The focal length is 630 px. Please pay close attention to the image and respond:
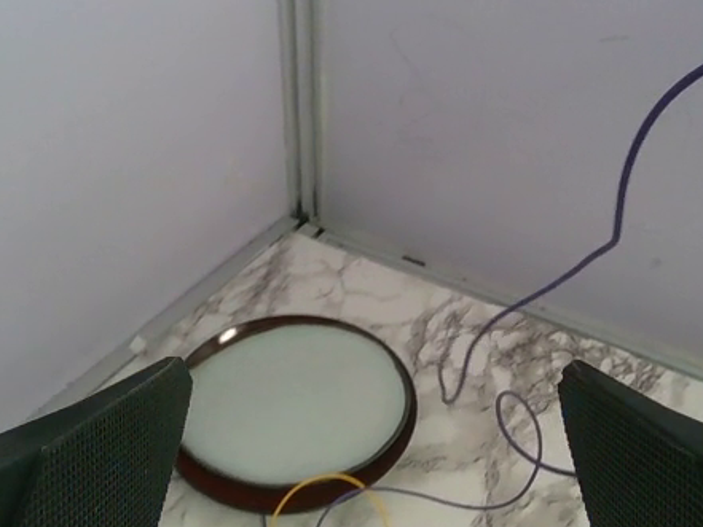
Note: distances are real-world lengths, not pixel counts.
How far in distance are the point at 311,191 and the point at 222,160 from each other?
0.154 m

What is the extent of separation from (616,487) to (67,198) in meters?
0.491

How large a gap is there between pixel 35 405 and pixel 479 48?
20.21 inches

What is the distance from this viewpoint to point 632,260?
24.41 inches

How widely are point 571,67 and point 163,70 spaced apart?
0.359 meters

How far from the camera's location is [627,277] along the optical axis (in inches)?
24.88

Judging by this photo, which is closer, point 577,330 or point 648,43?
point 648,43

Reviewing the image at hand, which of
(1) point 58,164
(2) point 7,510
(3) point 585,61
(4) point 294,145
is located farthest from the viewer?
(4) point 294,145

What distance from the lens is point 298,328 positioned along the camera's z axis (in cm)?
56.2

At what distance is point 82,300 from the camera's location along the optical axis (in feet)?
1.820

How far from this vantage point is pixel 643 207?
1.925ft

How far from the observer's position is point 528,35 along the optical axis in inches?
22.22

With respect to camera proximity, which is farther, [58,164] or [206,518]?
[58,164]

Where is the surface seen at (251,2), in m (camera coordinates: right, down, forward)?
(-0.096, -0.252, 0.618)

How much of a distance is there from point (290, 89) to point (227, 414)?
38.0cm

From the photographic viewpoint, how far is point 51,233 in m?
0.506

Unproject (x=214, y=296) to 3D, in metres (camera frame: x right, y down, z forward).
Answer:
(-0.140, 0.035, 0.646)

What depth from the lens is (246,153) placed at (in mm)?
691

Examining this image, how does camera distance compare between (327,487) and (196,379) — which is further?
(196,379)

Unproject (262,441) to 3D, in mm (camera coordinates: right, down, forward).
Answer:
(-68, 137, 476)

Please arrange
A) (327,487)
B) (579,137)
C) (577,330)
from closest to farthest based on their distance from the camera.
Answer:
(327,487), (579,137), (577,330)

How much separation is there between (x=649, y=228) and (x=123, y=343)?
1.705 ft

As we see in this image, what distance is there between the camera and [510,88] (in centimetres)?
59.7
